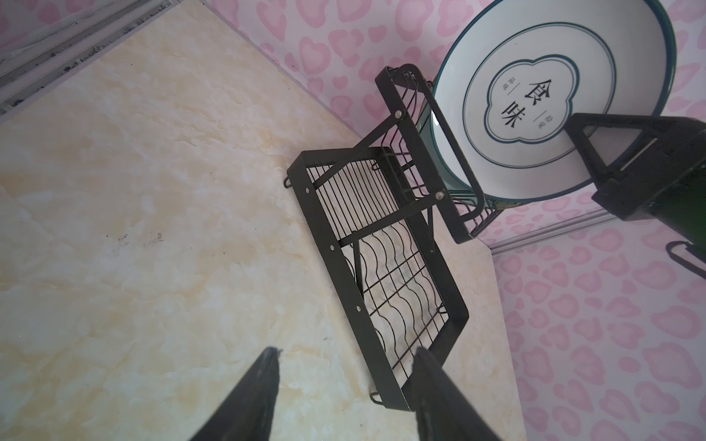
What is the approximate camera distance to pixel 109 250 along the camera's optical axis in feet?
0.87

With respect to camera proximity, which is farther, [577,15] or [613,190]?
[577,15]

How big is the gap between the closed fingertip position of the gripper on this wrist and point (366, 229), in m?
0.25

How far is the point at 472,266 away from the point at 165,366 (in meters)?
0.81

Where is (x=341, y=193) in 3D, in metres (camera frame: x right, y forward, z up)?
(-0.004, 0.492, 0.049)

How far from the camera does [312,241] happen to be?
43.9 cm

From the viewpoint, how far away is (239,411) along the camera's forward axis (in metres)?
0.06

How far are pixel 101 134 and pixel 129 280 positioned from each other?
174 millimetres

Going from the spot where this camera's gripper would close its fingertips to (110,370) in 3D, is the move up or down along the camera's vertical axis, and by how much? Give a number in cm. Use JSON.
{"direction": "down", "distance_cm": 8.2}

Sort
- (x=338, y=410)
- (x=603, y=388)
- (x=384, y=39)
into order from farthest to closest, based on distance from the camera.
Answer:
(x=603, y=388)
(x=384, y=39)
(x=338, y=410)

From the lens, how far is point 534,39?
249mm

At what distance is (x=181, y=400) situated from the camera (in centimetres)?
25.8

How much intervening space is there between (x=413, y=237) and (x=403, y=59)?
374 millimetres

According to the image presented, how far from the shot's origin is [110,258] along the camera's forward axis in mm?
262

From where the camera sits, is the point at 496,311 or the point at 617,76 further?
the point at 496,311

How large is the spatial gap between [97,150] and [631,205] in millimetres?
523

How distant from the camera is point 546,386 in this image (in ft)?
2.32

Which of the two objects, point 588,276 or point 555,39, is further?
point 588,276

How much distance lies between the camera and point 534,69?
257mm

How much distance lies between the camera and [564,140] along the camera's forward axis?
0.26 meters

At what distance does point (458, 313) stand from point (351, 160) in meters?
0.43

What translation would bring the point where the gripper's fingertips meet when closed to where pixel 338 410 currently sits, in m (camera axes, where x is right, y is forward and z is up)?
(-0.007, 0.267, -0.210)

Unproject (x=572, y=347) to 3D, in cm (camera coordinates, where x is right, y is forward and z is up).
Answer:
(65.3, 70.1, -33.9)

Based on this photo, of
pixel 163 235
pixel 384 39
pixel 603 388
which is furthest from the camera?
pixel 603 388

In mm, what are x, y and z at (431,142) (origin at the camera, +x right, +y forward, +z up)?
(96, 272, 81)

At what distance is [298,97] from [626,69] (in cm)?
50.5

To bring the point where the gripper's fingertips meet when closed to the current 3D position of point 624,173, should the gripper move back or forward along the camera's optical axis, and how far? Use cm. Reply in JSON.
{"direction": "forward", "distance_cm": 10.5}
